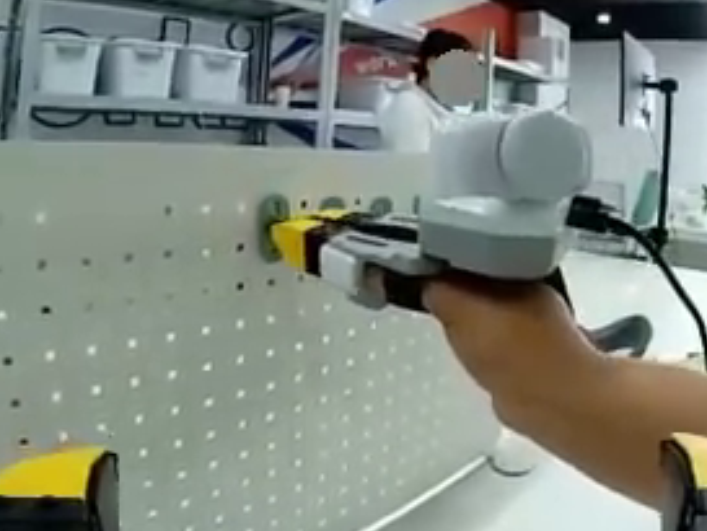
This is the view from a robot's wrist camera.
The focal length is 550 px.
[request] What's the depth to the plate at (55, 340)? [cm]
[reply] Roughly 27.1 cm.
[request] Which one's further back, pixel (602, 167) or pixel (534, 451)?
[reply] The more distant is pixel (602, 167).
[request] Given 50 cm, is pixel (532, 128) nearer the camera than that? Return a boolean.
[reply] true
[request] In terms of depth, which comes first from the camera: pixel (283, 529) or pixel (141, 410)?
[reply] Closer: pixel (141, 410)
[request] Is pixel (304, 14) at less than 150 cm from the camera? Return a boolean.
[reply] false
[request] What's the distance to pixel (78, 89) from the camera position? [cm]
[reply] Pixel (78, 89) sits about 187.3 cm away.
